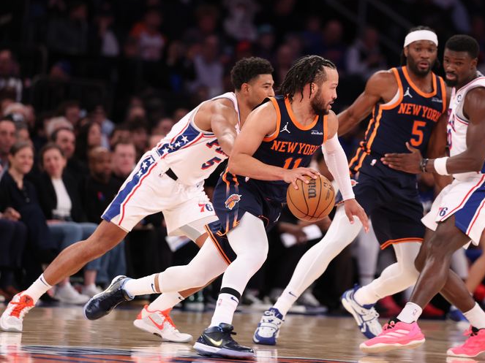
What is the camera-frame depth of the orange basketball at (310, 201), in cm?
918.7
